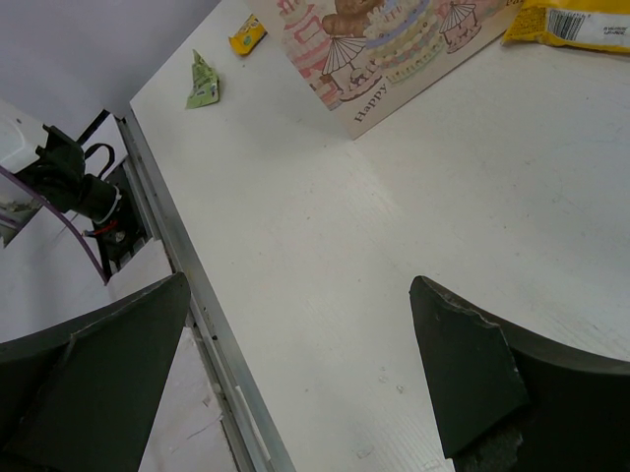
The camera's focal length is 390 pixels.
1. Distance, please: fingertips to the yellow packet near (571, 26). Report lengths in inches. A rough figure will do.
Around 13 in to the yellow packet near (571, 26).
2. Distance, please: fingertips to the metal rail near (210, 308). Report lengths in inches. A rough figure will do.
Around 12 in to the metal rail near (210, 308).
